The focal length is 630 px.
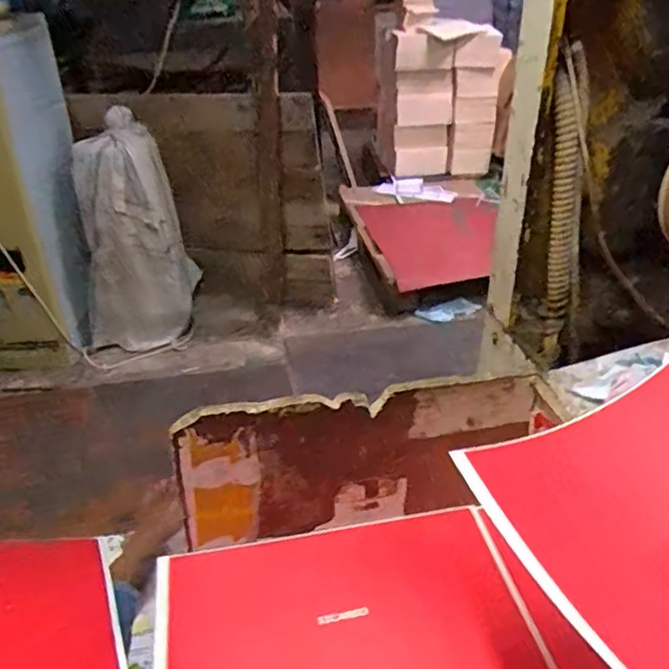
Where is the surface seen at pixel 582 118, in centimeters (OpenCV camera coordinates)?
(33.1, -28.9, 84.4)

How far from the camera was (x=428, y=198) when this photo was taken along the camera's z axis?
8.227 ft

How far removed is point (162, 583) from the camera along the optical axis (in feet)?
2.860

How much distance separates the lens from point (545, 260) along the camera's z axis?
0.938 meters

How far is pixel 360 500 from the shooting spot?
0.928 metres

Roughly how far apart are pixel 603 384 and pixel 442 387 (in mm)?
204

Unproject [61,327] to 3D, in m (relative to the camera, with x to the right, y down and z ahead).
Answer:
(-0.731, -0.019, 1.691)

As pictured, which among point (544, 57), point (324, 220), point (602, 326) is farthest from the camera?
point (324, 220)

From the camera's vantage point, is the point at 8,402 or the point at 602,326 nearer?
the point at 602,326

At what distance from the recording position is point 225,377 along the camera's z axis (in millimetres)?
1704

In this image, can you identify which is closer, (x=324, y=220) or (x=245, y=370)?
(x=245, y=370)

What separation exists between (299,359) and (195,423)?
3.222 feet

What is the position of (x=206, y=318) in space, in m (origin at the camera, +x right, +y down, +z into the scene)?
(-0.390, -0.050, 1.927)

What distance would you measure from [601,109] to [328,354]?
1090mm

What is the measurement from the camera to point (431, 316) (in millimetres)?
1922

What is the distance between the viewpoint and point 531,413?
2.923 ft

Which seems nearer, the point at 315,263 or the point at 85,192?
the point at 85,192

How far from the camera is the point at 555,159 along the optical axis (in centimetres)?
86.8

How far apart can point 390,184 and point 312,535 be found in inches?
73.17

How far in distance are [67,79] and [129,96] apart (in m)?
0.184

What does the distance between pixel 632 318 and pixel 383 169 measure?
1851 mm

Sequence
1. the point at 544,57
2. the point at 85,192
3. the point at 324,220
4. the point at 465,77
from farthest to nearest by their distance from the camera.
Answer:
the point at 465,77 > the point at 324,220 > the point at 85,192 > the point at 544,57

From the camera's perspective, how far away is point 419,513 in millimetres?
954
